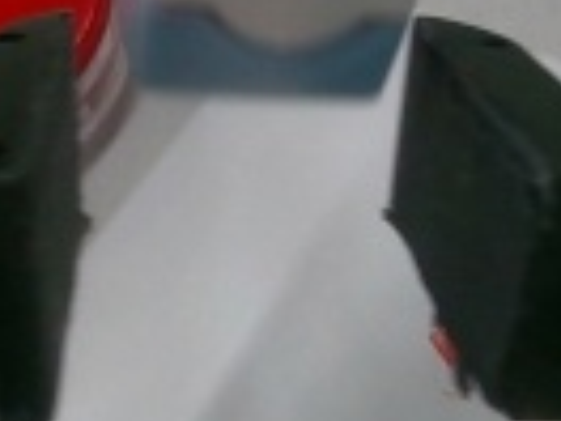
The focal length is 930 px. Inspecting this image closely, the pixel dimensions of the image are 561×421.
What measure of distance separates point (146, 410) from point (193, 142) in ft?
0.165

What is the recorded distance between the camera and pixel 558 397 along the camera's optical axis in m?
0.091

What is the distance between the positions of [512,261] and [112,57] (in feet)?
0.340

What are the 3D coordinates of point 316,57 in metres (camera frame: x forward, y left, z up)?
(0.089, -0.003, 0.015)

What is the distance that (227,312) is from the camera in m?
0.148

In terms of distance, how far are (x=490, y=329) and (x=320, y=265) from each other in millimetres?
62

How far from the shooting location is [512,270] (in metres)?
0.087

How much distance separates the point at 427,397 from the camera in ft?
0.455

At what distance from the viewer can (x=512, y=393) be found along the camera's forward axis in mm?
91

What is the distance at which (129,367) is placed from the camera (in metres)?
0.144

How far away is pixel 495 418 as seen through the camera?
13.6 cm

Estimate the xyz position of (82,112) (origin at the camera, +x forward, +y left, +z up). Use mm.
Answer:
(166, 36, 18)

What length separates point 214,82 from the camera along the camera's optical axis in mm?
90

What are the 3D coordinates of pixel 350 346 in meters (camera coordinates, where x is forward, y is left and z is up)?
(0.144, -0.010, -0.021)

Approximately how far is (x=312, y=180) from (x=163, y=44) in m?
0.076

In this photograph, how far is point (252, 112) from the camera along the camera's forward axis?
6.65 inches

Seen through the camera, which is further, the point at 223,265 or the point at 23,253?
the point at 223,265

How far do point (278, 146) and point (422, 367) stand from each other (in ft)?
0.154
